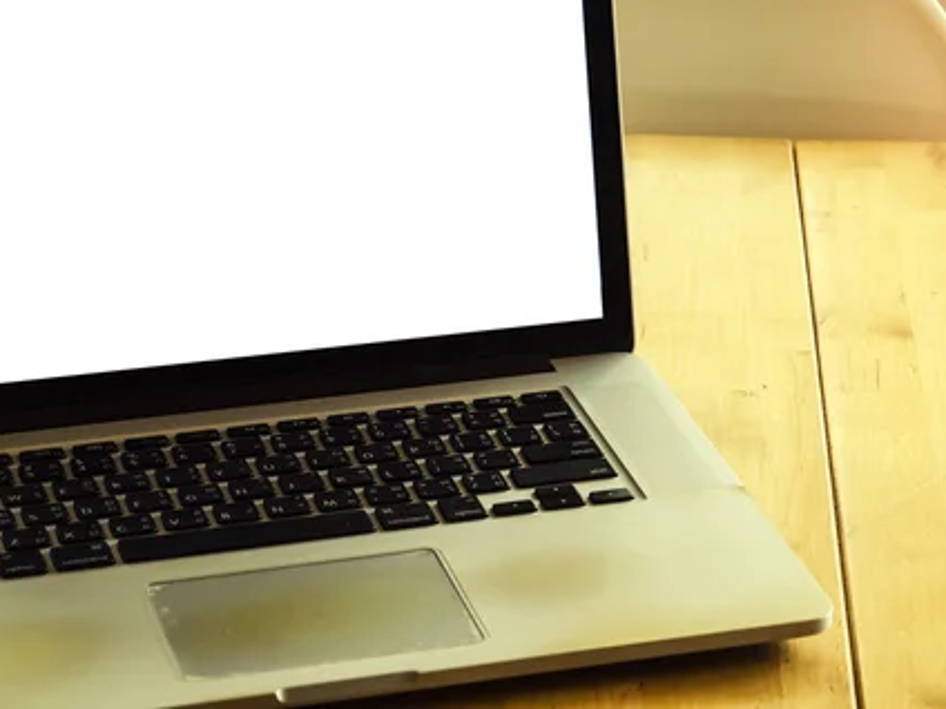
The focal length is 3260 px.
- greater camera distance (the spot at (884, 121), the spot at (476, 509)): The spot at (884, 121).
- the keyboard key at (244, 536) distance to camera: 45.0 inches.
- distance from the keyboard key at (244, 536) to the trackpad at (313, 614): 1.8 inches.
